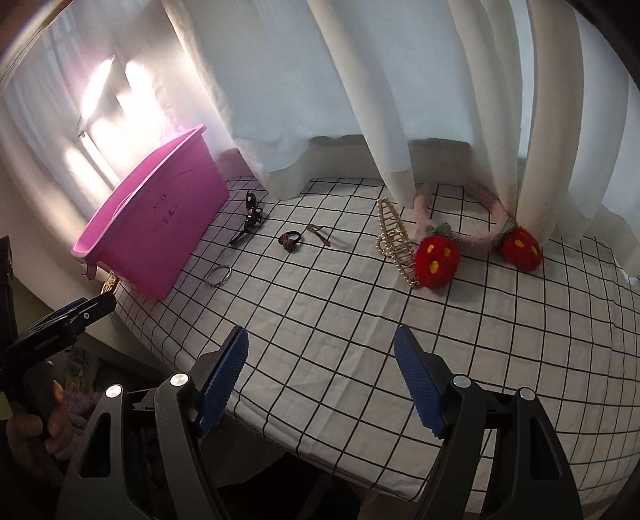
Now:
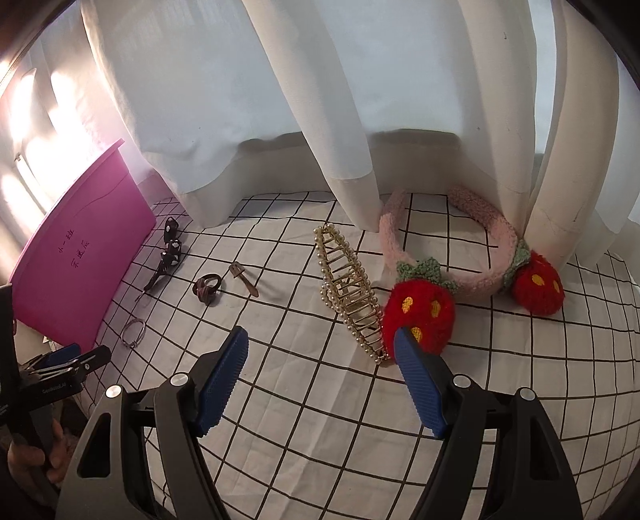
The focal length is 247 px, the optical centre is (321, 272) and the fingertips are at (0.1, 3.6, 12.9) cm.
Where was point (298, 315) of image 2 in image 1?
[360, 257]
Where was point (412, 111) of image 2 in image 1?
[439, 126]
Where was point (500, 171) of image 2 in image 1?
[494, 171]
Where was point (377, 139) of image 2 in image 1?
[414, 144]
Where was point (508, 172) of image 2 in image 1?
[499, 171]
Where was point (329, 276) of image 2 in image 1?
[384, 228]
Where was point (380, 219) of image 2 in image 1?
[415, 200]
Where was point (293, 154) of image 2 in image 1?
[353, 150]
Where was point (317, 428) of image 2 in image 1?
[372, 326]
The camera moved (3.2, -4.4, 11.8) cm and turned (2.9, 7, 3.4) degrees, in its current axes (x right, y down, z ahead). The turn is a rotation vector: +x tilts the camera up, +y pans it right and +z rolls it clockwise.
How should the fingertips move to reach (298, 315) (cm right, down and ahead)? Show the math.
In image 1: (360, 257)
Lens distortion: small
Without the rotation = (360, 257) rotated by (-2.9, -7, -3.4) degrees = (329, 268)
Parallax in y = 268 - 315 = -47 px
Pixels from centre = 268 - 272 = -4 px
Depth = (focal length * move down - pixels from centre * move ahead) / parallax = (247 * (-4.4) - (-4) * 11.8) / (-47) = (-1086.8 - (-47.2)) / (-47) = -1039.6 / (-47) = 22.1 cm
Right of the camera = (x - centre x) * depth / focal length = (298 - 321) * 22.1 / 247 = -2.1 cm
Down from the camera = (y - centre y) * depth / focal length = (315 - 272) * 22.1 / 247 = 3.8 cm
Offset = (right, down, depth) - fingertips = (-2.1, 3.8, 22.1) - (0.1, 3.6, 12.9) = (-2.2, 0.2, 9.2) cm
Would closing now pinch that exact spot? no
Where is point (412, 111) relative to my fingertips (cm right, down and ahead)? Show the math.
In image 1: (439, 126)
Lens distortion: too large to triangulate
Estimated depth ~ 20.8 cm
Right of the camera ~ 9.7 cm
Down from the camera ~ -17.1 cm
Offset = (right, down, depth) - fingertips = (9.7, -17.1, 20.8) - (0.1, 3.6, 12.9) = (9.6, -20.7, 7.9) cm
Would closing now pinch that exact spot? no
